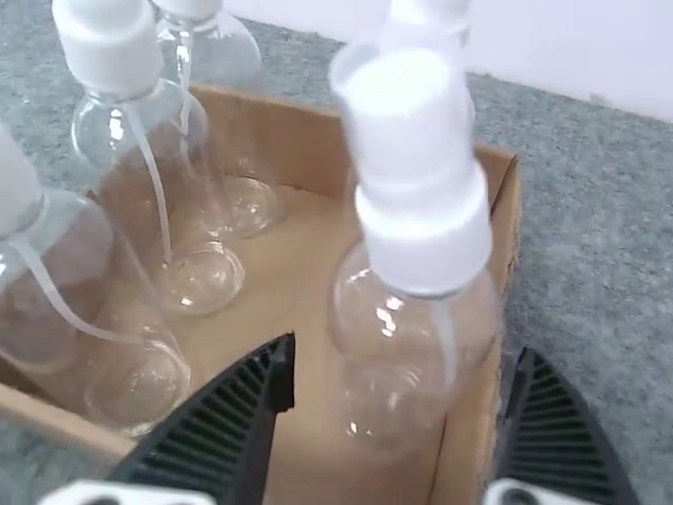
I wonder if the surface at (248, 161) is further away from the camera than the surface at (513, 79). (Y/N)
N
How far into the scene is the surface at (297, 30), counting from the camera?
398 mm
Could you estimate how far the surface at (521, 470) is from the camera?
81 mm
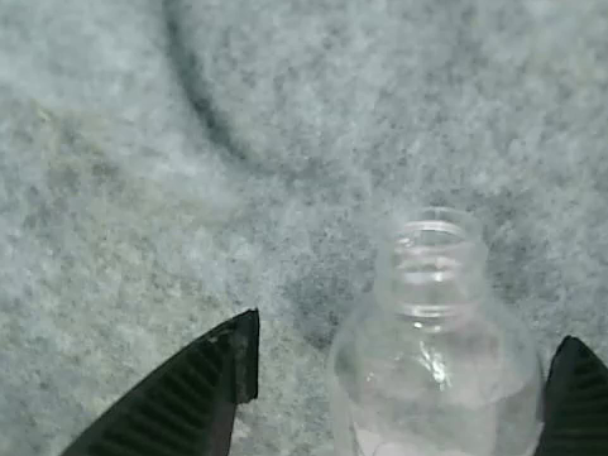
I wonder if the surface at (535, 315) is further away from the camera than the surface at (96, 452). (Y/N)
Y
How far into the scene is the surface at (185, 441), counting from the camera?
94 mm
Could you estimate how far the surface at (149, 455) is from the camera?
90 mm
